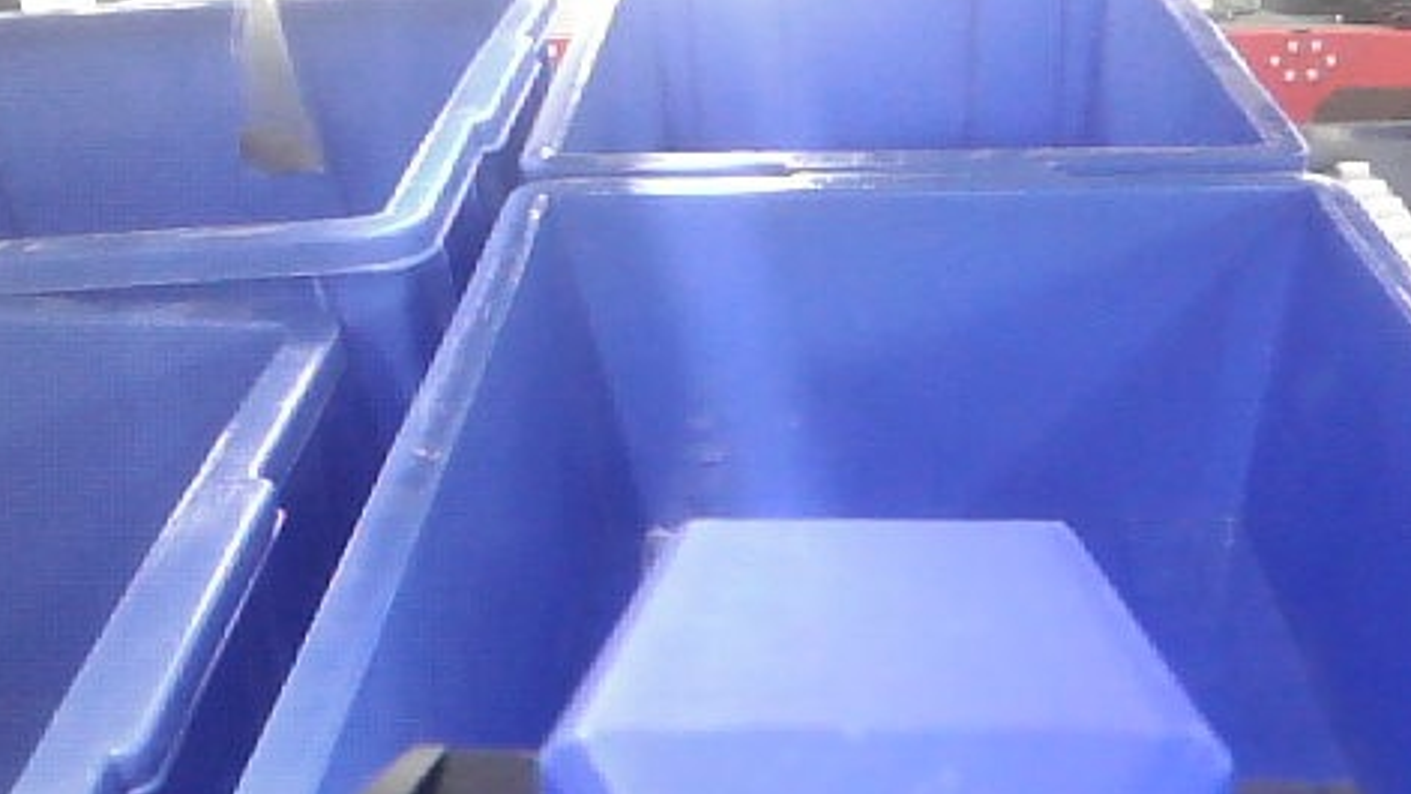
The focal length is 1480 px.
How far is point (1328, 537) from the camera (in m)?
0.59
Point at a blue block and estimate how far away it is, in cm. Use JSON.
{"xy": [891, 792], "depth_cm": 8.2}
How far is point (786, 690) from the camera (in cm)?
9.0
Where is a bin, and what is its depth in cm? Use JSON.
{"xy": [951, 43], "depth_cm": 101.4}
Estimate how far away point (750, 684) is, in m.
0.09
